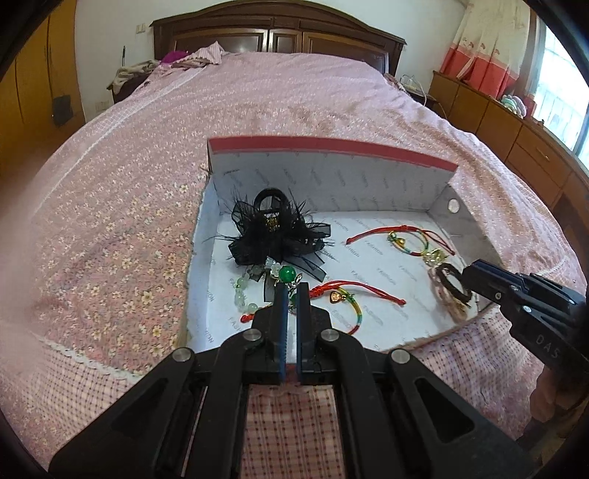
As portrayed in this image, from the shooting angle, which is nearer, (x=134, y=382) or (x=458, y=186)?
(x=134, y=382)

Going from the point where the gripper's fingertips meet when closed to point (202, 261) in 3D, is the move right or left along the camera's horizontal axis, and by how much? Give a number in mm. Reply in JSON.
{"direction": "left", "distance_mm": 67}

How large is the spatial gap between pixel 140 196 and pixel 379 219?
291 millimetres

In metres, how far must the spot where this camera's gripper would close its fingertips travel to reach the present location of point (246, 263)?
0.068

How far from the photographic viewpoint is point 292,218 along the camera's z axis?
181mm

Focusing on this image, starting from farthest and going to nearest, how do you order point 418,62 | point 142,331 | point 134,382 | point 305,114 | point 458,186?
point 418,62 → point 305,114 → point 458,186 → point 142,331 → point 134,382

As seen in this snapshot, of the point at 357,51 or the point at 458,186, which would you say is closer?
the point at 458,186

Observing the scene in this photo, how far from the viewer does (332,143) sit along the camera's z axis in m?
0.190

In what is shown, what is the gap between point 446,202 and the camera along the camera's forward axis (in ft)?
0.778

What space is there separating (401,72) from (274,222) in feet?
7.455

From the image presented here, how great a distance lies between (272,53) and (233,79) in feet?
2.093

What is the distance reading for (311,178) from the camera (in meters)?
0.219

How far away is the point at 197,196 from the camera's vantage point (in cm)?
23.9

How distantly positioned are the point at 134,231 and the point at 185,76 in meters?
1.072

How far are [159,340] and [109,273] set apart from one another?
0.289 ft

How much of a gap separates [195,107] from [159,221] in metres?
0.428

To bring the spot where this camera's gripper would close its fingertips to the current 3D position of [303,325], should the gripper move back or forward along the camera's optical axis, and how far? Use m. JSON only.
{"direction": "back", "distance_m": 0.044}

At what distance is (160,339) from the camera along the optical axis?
13.8 centimetres

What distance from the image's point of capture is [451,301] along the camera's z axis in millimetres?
179

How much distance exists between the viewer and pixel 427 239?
9.21 inches

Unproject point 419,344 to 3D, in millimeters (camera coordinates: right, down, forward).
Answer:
(105, 90, 149)

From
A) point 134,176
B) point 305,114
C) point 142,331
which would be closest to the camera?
point 142,331

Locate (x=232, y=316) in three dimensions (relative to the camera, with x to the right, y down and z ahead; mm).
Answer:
(-45, 61, 160)

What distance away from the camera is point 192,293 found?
0.130m

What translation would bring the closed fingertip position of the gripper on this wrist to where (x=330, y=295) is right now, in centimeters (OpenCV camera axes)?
(3.2, 1.3, 4.6)

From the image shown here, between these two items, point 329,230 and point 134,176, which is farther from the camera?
point 134,176

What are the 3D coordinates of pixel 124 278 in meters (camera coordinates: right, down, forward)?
(-0.152, 0.039, 0.162)
